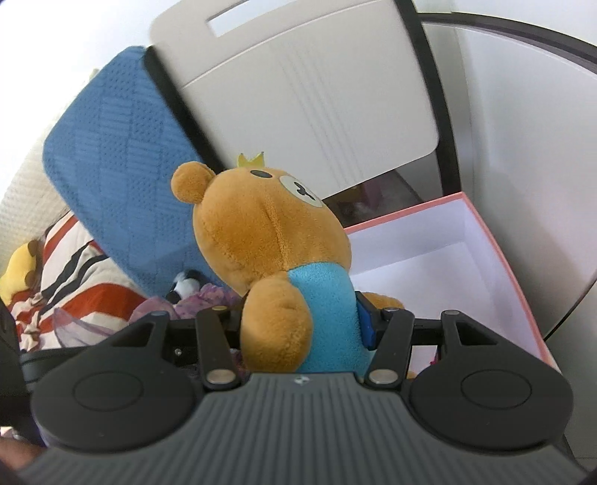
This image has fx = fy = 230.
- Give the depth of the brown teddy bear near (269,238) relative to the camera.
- It's about 115 millimetres away.
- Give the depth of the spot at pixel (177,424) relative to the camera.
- It's about 38 millimetres away.
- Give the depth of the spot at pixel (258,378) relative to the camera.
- It's about 58 millimetres away.
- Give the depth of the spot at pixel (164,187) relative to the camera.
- It's about 317 millimetres away.
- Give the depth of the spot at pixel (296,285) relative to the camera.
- It's about 109 millimetres away.
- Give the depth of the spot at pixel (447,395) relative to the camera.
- It's about 44 millimetres away.
